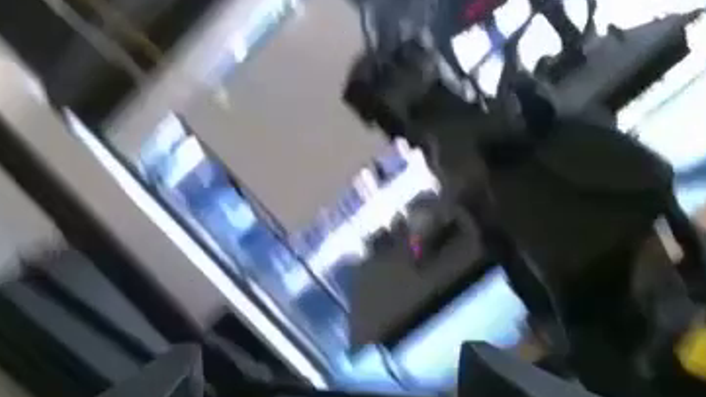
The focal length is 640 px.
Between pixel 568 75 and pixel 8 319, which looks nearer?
pixel 568 75

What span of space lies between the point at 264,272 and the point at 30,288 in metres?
1.299

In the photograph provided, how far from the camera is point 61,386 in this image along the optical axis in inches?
107.78

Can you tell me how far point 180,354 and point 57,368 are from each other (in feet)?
10.018

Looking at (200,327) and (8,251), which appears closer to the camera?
(200,327)

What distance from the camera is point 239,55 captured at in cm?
345.9

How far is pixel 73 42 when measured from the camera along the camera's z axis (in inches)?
135.46

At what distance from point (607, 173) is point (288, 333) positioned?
11.656 ft

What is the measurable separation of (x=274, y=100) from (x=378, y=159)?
0.631 metres

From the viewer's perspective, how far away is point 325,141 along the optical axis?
342.2 centimetres

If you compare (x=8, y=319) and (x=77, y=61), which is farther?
(x=77, y=61)

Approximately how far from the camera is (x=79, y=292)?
2.933m

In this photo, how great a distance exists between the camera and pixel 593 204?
260 mm

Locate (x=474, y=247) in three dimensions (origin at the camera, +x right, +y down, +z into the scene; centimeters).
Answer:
(20.6, 8.7, 112.6)

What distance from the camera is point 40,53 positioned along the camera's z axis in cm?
344.9

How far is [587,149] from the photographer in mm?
268

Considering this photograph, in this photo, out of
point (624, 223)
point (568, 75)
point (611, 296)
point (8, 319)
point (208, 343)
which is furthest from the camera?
point (8, 319)

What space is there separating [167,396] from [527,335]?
2.688 ft

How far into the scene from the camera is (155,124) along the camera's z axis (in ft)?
11.509

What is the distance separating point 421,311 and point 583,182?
34.03 inches

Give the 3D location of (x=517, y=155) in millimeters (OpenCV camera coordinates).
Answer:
(70, -18, 288)

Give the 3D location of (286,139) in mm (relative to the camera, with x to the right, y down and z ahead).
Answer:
(-361, -306, 3402)

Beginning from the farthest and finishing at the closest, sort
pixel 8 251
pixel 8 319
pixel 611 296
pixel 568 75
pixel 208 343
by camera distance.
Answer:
pixel 8 251 > pixel 8 319 > pixel 568 75 > pixel 208 343 > pixel 611 296
